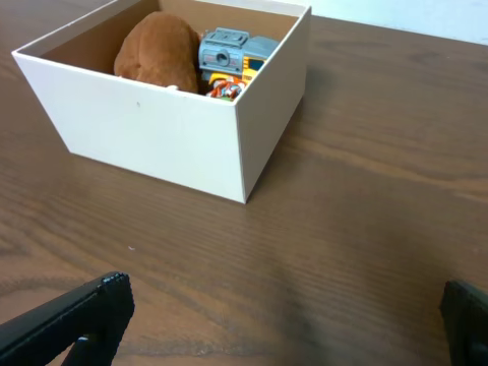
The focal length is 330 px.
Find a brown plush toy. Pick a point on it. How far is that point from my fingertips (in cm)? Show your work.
Where the fingertips would meet: at (283, 302), depth ≈ 9.5 cm
Brown plush toy: at (157, 60), depth ≈ 31.0 cm
Ahead = object depth - fingertip depth = 31.0 - 9.5 = 21.5 cm
Right of the fingertips ≈ -11.9 cm
Down from the fingertips ≈ -14.9 cm
Distance = sqrt(ahead^2 + right^2 + down^2) = sqrt(21.5^2 + (-11.9)^2 + (-14.9)^2) = 28.7 cm
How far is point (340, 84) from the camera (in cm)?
42.1
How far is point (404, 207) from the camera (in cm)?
28.7
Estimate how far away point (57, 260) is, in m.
0.243
